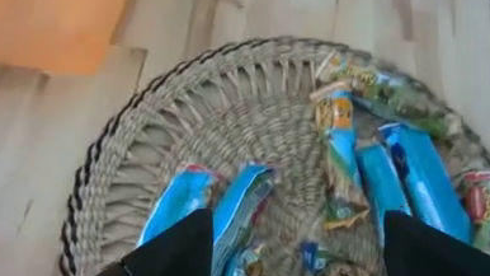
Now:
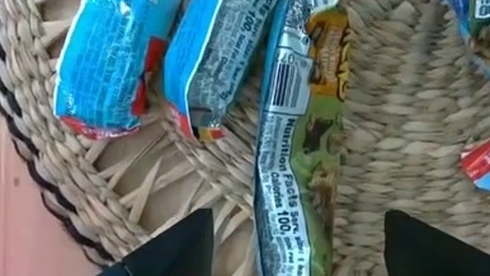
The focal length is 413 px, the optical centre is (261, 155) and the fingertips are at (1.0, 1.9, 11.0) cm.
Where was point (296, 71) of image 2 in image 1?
out of view
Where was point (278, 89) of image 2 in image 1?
out of view
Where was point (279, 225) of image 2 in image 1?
out of view
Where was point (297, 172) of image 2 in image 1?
out of view
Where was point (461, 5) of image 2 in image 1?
[309, 262]
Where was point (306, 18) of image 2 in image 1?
[244, 265]
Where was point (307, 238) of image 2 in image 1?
out of view
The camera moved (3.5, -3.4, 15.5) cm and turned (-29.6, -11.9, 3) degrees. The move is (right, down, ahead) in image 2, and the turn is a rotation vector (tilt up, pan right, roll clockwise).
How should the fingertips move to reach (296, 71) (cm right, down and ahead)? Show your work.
In image 1: out of view, so can't triangulate
Estimated depth ~ 12.7 cm
Right of the camera = (x - centre x) * depth / focal length = (296 - 261) * 12.7 / 413 = 1.1 cm
Down from the camera = (y - centre y) * depth / focal length = (71 - 155) * 12.7 / 413 = -2.6 cm
Offset = (right, down, depth) - fingertips = (1.1, -2.6, 12.7) - (1.0, 1.9, 11.0) = (0.1, -4.5, 1.7) cm
Between the fingers? no
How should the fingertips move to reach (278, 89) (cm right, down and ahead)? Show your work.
In image 1: out of view, so can't triangulate
Estimated depth ~ 12.5 cm
Right of the camera = (x - centre x) * depth / focal length = (278 - 261) * 12.5 / 413 = 0.5 cm
Down from the camera = (y - centre y) * depth / focal length = (89 - 155) * 12.5 / 413 = -2.0 cm
Offset = (right, down, depth) - fingertips = (0.5, -2.0, 12.5) - (1.0, 1.9, 11.0) = (-0.5, -3.9, 1.5) cm
Between the fingers? no
